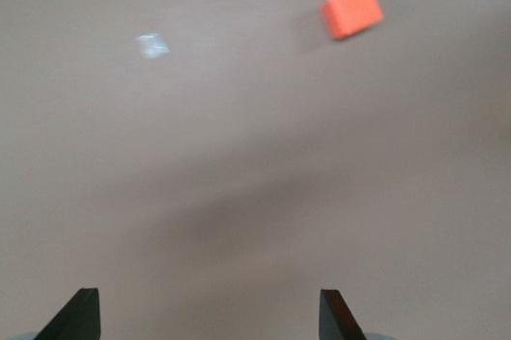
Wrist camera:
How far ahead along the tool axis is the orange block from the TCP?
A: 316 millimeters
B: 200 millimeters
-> A
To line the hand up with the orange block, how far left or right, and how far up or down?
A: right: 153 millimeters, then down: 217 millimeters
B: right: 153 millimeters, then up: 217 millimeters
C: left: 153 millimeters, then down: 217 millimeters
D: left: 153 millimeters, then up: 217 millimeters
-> B
